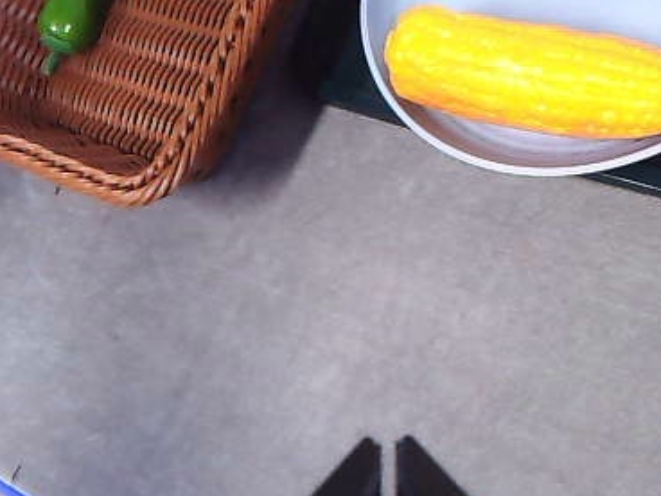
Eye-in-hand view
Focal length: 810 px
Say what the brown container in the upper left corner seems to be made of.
It seems to be made of woven wicker or wicker-like strands.
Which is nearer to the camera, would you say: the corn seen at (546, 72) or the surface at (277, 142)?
The corn seen at (546, 72)
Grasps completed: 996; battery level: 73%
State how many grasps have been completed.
996 grasps have been completed.
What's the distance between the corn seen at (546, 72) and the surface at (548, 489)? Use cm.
Roughly 16.9 centimeters
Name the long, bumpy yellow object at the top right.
An ear of corn
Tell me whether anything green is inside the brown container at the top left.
Yes, there is a shiny green item inside it.
